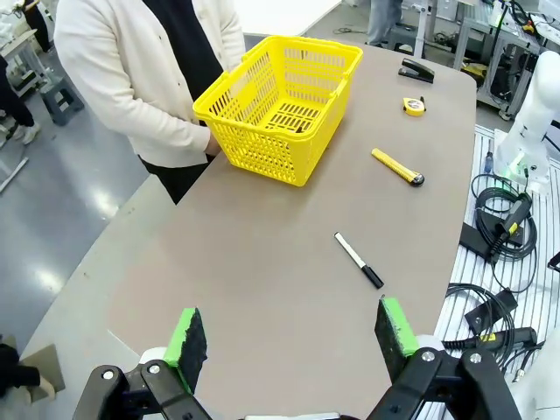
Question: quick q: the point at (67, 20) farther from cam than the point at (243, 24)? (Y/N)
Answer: N

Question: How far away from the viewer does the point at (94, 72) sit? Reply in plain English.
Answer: The distance between the lens and the point at (94, 72) is 538 mm.

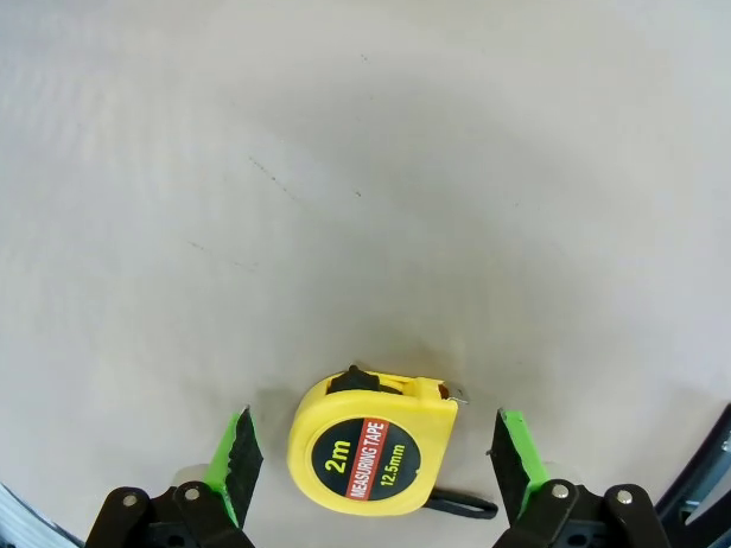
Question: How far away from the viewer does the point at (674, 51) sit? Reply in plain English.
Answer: The distance between the lens and the point at (674, 51) is 120 mm.

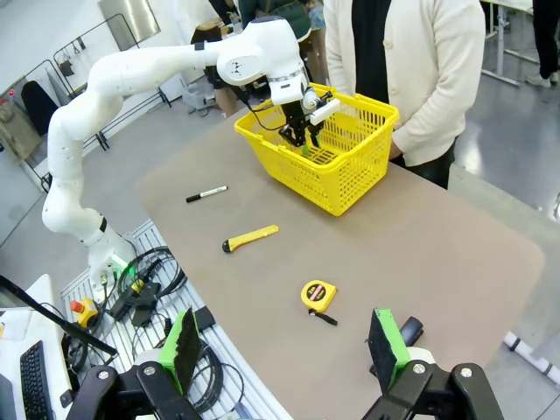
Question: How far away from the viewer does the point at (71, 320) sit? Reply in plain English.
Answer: The distance between the lens and the point at (71, 320) is 935 mm.

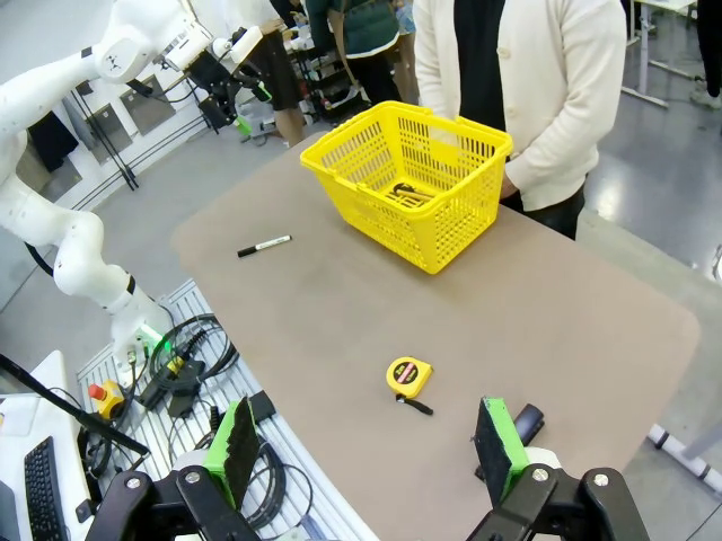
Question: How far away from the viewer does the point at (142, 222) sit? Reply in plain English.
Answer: The distance between the lens and the point at (142, 222) is 3166 mm.

